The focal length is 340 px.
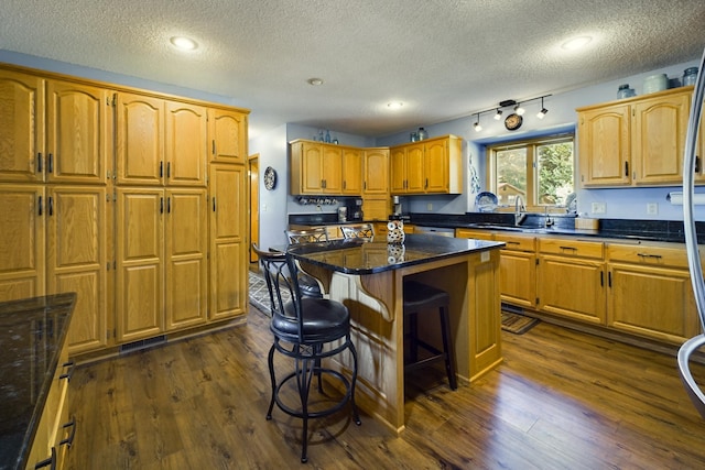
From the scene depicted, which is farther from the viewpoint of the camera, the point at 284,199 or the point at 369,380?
the point at 284,199

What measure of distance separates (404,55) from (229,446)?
2965 mm

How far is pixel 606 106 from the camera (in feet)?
10.3

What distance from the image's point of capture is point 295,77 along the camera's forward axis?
10.6 feet

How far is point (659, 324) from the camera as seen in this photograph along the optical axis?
2666mm

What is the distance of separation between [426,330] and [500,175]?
3067mm

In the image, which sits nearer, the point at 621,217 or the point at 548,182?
the point at 621,217

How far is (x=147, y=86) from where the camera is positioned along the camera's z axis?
125 inches

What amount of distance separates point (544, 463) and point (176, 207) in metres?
3.06

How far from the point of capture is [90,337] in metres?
2.56

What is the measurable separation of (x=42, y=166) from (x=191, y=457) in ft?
7.29

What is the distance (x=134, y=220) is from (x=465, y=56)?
119 inches

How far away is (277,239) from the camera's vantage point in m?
5.22

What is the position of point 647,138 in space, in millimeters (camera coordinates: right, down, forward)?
(2557, -841, 2922)

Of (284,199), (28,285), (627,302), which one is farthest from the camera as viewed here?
(284,199)

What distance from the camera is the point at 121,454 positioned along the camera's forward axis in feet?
5.39

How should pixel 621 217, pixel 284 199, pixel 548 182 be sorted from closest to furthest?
1. pixel 621 217
2. pixel 548 182
3. pixel 284 199

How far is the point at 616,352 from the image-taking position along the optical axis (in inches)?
107

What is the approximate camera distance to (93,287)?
257cm

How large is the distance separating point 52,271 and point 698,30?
4.93 metres

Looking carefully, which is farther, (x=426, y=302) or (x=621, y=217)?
(x=621, y=217)

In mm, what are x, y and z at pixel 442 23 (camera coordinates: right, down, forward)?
(617, -1454, 2314)

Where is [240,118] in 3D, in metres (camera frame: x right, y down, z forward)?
(-1.08, -1.13, 3.25)
